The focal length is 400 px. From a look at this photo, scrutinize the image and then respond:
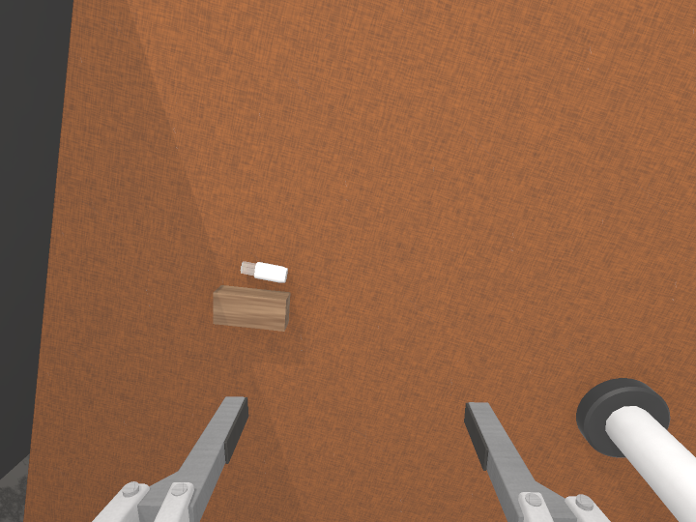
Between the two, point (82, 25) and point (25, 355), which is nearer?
point (82, 25)

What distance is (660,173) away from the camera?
38.6cm

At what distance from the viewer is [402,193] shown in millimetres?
402

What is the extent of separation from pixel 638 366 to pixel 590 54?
1.068 feet

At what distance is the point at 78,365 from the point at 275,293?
258 millimetres

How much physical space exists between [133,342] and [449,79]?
43.7 cm

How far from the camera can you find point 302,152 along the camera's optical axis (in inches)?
15.61

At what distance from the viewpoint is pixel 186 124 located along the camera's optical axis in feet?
1.295

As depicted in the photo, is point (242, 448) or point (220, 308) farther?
point (242, 448)

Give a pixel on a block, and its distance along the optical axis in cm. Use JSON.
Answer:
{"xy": [251, 307], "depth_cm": 41.7}

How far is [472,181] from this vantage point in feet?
1.299

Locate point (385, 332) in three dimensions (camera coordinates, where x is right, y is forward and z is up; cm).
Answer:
(4.1, 44.2, -7.8)

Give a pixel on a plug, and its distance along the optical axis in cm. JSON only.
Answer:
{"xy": [265, 271], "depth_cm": 41.7}

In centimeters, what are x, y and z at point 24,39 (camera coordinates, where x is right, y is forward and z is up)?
(-51.8, 64.6, 35.5)

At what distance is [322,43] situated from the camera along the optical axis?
370 millimetres

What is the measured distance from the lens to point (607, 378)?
17.49 inches

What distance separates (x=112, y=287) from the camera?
1.458 ft

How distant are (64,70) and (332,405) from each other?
2.536ft
